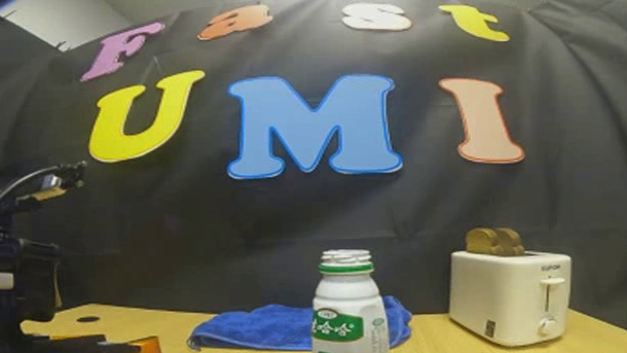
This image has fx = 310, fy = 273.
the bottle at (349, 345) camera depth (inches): 7.6
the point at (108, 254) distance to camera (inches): 24.7
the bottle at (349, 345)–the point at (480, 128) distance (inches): 25.6
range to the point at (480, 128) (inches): 25.5
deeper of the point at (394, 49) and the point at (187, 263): point at (394, 49)
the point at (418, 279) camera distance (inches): 22.7
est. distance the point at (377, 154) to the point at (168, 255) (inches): 20.2
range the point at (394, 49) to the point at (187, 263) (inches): 30.1
